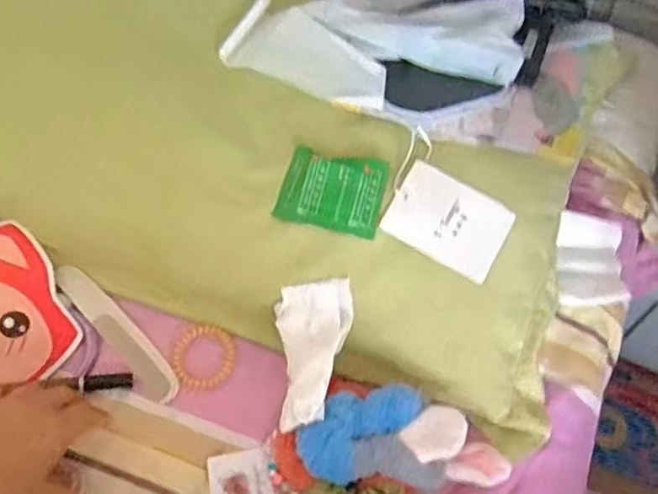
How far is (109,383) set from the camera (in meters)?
0.507

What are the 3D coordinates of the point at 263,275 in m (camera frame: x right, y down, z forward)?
(-0.055, 0.024, 0.525)

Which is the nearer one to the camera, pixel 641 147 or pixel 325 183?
pixel 325 183

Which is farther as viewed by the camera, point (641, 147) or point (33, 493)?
point (641, 147)

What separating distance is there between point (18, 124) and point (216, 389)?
0.285 m

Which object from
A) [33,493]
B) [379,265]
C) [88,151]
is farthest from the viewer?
[88,151]

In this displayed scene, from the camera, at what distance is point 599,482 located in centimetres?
80.8

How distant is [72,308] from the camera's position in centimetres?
54.5

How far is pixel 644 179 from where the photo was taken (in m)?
0.641

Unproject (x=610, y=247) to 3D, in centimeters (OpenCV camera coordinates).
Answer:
(26.3, 0.0, 58.9)

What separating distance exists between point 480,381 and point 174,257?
0.273 m

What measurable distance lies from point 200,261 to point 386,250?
0.160 meters

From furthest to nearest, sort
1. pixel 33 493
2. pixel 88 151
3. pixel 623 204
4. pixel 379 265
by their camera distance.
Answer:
pixel 623 204, pixel 88 151, pixel 379 265, pixel 33 493

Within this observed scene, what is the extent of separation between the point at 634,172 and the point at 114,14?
21.00 inches

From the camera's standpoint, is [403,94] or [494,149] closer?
[494,149]

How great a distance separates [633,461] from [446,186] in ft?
1.750

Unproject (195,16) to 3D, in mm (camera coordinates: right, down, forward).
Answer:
(-126, -218, 595)

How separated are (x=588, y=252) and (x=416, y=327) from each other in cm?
20.2

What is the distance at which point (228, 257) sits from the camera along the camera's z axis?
1.745 feet

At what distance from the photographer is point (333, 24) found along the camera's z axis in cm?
55.7

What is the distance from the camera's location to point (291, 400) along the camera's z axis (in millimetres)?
465

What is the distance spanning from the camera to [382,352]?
49.2 cm

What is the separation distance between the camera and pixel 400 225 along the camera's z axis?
0.501 m
